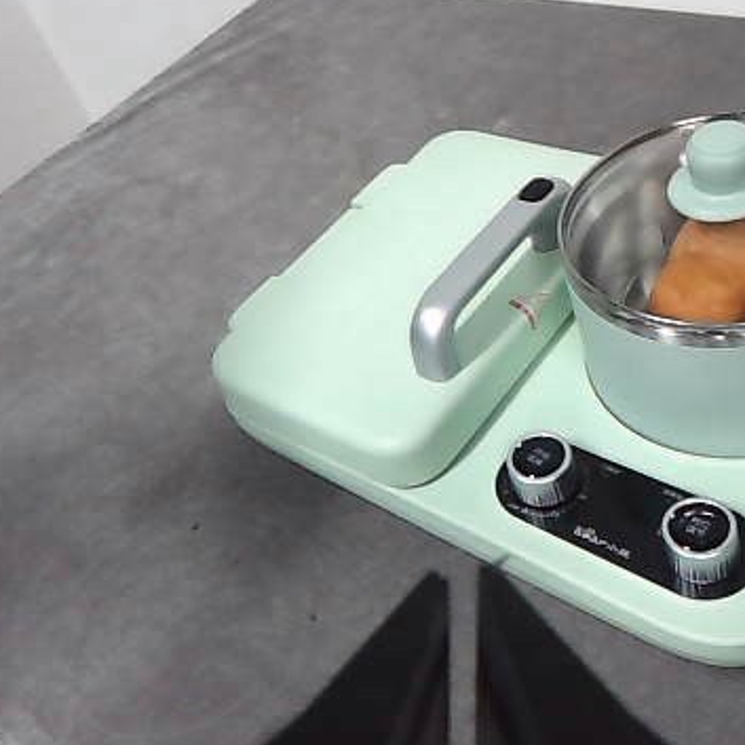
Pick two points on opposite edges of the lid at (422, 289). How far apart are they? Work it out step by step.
True span ≈ 25.8 cm
Edge pixels: (289, 453), (540, 146)
Span in the image = √((540 - 289)² + (453 - 146)²) = 397 px
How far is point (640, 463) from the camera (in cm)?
47.9
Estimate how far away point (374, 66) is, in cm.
94.2
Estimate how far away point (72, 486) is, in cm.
64.0
